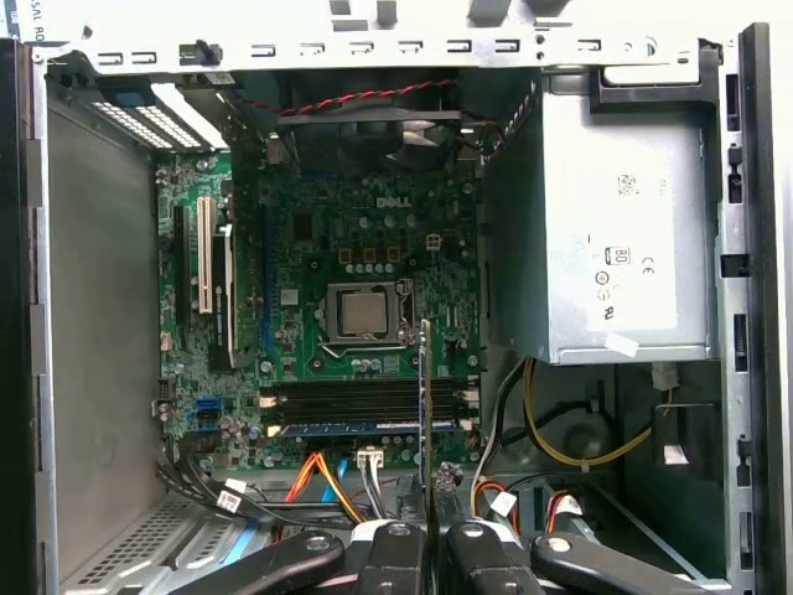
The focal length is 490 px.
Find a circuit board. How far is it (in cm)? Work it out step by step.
Position in the image: (345, 260)
Opposite edges: (160, 309), (477, 309)
Span in the image = 477 - 160 = 317 px
Actual span ~ 24.2 cm
Distance = focal length * actual span / span in the image = 490 * 24.2 / 317 = 37.4 cm
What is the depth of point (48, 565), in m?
0.224
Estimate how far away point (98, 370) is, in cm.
30.1
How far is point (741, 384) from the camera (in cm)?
22.5
